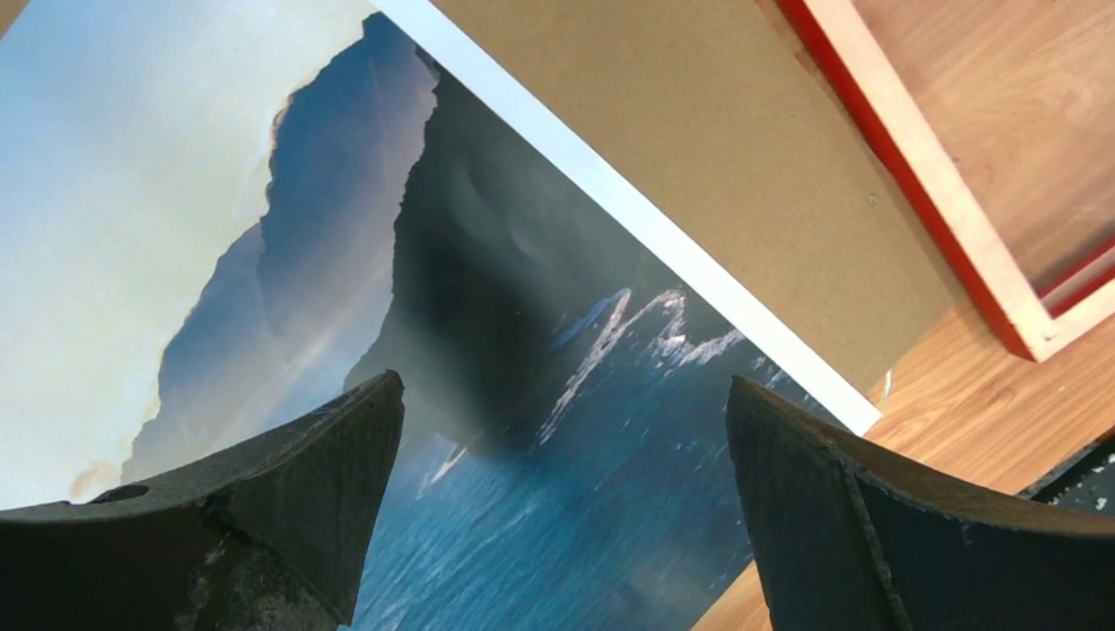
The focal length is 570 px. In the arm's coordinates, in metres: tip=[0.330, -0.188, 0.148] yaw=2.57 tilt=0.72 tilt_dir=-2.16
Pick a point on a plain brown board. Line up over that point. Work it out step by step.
Plain brown board: pixel (675, 82)
Going straight down, the gripper lands at: (559, 315)
Offset right in the picture ≈ 0.051 m
Offset up in the picture ≈ 0.104 m
Picture right, in the arm's axes = (cos(yaw), sin(yaw)) = (cos(2.57), sin(2.57)) = (-0.841, 0.541)
Picture up, in the arm's axes = (-sin(yaw), cos(yaw)) = (-0.541, -0.841)
Move = offset right × picture right + offset up × picture up = 0.051 × (-0.841, 0.541) + 0.104 × (-0.541, -0.841) = (-0.099, -0.060) m
Goal = tip + move = (0.330, -0.188) + (-0.099, -0.060) = (0.231, -0.248) m
Distance to move = √((-0.099)² + (-0.060)²) = 0.116 m
Lined up before the move (within 0.02 m)? 0.116 ≥ 0.02, so no
